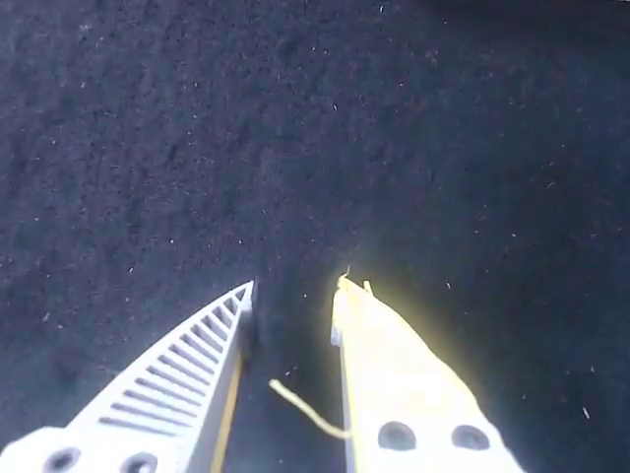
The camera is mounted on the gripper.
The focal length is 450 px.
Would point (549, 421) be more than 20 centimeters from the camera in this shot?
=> no
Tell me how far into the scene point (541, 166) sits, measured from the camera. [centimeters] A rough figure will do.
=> around 17 centimeters
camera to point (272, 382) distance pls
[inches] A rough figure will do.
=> around 6 inches
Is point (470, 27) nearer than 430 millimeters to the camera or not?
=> yes
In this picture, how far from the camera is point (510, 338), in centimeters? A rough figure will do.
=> around 15 centimeters
